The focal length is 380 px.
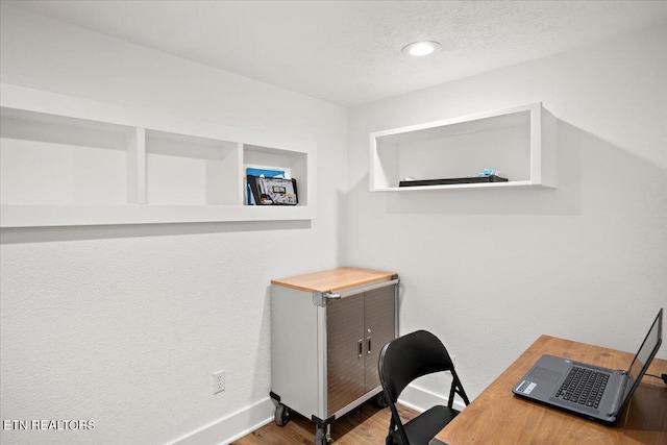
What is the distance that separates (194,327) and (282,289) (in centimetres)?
60

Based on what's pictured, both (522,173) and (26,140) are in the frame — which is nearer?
(26,140)

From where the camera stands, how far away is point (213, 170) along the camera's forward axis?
242 centimetres

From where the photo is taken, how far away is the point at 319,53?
2121 mm

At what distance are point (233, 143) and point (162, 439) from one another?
176 cm

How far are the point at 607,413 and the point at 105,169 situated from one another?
7.80ft

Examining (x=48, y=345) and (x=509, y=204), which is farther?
(x=509, y=204)

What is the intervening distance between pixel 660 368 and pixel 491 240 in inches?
40.4

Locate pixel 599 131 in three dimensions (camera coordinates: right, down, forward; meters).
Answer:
(1.42, -0.49, 2.02)

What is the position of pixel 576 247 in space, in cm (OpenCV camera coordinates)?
(135, 14, 210)

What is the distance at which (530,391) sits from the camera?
1402 mm

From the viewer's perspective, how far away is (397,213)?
9.53 ft

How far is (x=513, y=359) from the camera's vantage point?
2.35 metres

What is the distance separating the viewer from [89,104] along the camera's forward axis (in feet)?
5.91

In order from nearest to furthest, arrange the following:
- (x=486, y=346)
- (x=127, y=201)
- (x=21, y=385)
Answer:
(x=21, y=385) → (x=127, y=201) → (x=486, y=346)

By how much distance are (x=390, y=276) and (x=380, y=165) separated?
0.83 metres

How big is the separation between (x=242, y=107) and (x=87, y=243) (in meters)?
1.23

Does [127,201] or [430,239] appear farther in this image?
[430,239]

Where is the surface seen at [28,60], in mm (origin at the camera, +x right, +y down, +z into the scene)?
(-1377, -730, 1703)

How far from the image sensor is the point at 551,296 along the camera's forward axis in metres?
2.19

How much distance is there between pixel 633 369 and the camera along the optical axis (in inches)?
56.9

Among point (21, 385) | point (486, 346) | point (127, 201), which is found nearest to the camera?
point (21, 385)

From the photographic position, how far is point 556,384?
1466 mm
